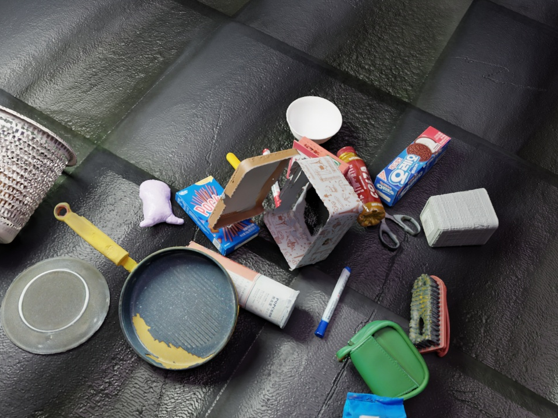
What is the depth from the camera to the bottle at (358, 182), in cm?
107.4
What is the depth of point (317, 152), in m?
1.03
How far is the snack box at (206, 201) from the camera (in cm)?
102.4
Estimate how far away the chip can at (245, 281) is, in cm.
93.4
